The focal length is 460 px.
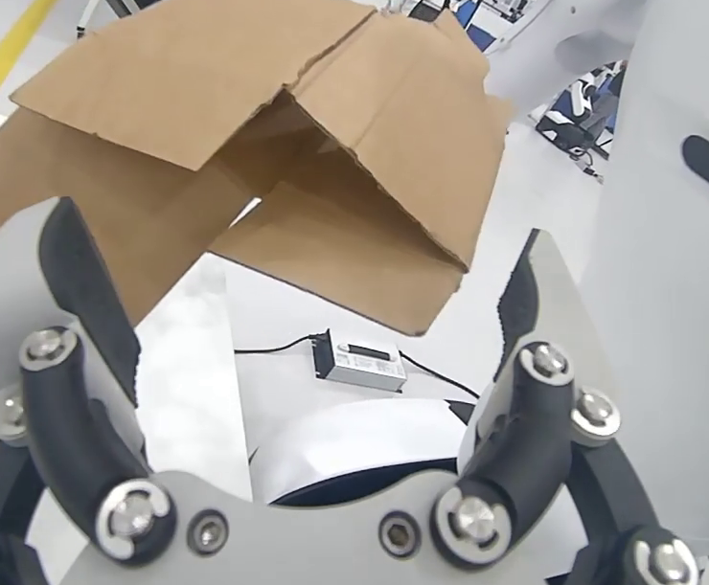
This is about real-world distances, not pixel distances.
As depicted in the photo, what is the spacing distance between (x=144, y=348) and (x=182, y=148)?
0.390 m

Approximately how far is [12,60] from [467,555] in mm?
2386

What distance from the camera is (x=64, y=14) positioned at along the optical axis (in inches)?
83.27

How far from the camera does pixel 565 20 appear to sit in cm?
38.0

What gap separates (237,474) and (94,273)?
0.363 meters

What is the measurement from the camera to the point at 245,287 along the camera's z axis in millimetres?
1560

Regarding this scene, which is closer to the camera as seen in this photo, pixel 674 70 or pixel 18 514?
pixel 18 514

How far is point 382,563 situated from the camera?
0.062 m

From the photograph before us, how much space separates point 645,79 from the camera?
0.280m

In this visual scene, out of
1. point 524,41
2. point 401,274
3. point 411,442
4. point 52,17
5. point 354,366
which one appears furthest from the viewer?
point 52,17

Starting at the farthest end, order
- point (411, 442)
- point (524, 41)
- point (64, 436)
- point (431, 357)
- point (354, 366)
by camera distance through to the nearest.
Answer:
point (431, 357) → point (354, 366) → point (411, 442) → point (524, 41) → point (64, 436)

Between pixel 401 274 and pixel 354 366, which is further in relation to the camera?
pixel 354 366

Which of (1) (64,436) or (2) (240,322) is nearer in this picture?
(1) (64,436)

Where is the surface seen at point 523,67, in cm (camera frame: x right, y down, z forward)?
(16.5, -21.6, 42.9)

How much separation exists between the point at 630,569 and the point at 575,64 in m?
0.455

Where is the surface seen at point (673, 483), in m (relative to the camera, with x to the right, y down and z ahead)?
(0.221, 0.133, 0.355)

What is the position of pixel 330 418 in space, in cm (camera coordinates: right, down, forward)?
(-4.5, 22.8, 87.9)

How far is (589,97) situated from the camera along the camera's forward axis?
487.3cm

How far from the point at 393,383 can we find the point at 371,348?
0.121 meters

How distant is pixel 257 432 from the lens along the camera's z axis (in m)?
1.182

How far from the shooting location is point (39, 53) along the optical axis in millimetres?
1772

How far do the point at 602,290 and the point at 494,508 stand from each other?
0.344 meters

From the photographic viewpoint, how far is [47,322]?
3.14 inches
